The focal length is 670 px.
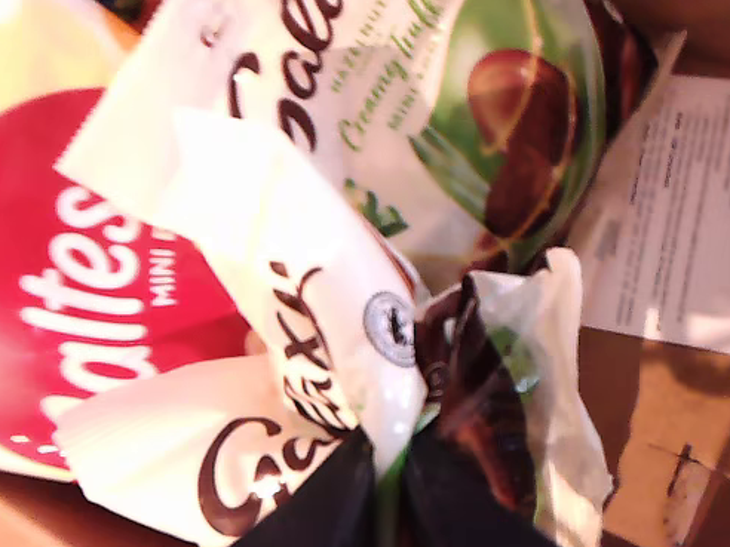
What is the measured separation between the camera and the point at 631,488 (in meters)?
0.19

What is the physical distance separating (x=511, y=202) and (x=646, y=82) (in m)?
0.05

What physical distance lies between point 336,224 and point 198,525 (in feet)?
0.23

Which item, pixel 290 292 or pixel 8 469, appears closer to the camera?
pixel 290 292

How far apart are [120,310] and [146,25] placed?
0.242ft

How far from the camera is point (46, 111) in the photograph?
0.16 meters

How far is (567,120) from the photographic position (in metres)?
0.17

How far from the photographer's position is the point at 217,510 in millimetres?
135

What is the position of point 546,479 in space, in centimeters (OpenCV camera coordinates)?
(3.4, 3.8, 12.4)

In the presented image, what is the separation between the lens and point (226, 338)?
0.580 ft

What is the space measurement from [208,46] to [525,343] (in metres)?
0.11

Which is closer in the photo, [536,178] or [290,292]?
[290,292]

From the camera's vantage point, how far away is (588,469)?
12.7 cm

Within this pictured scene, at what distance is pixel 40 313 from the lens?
0.17 m

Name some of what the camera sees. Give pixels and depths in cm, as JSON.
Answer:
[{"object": "white Galaxy bag", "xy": [312, 360], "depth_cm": 12.6}, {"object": "white printed sheet", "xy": [702, 211], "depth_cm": 19.9}]

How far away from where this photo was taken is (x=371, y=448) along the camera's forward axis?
0.12 m

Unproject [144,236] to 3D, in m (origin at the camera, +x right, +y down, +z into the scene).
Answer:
(-0.057, -0.010, 0.174)

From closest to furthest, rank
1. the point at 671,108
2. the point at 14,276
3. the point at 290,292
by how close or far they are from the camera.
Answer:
the point at 290,292, the point at 14,276, the point at 671,108
